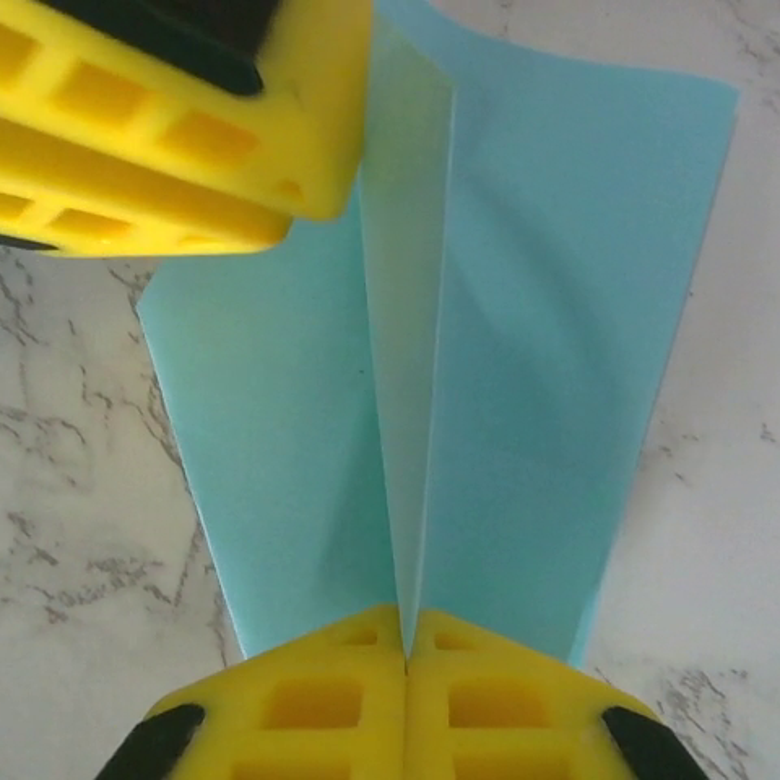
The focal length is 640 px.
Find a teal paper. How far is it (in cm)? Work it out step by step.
Position in the image: (556, 247)
Edge pixels: (156, 278), (649, 415)
Apparent span = sqrt((649 - 156)^2 + (415 - 278)^2) = 512 px
True span ≈ 9.7 cm
Depth = focal length * true span / apparent span = 640 * 9.7 / 512 = 12.1 cm
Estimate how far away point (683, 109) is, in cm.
14.6
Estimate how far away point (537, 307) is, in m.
0.122
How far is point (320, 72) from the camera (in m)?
0.065
